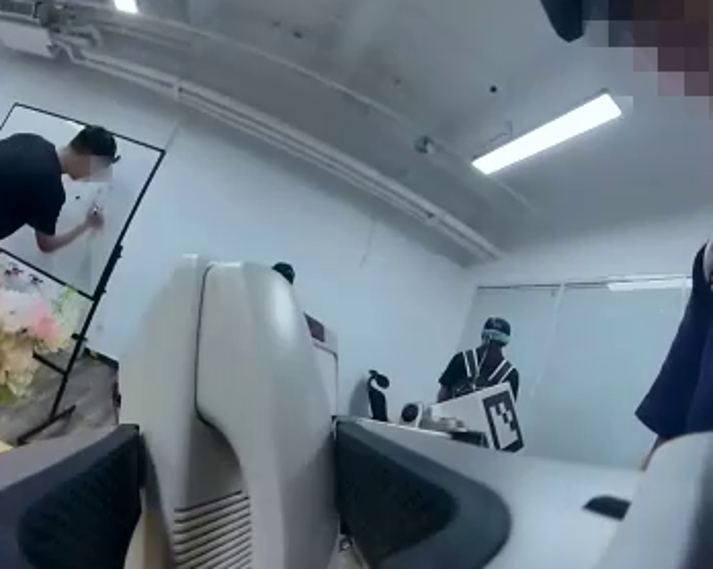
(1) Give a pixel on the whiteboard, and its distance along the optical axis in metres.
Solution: [119, 195], 1.24 m
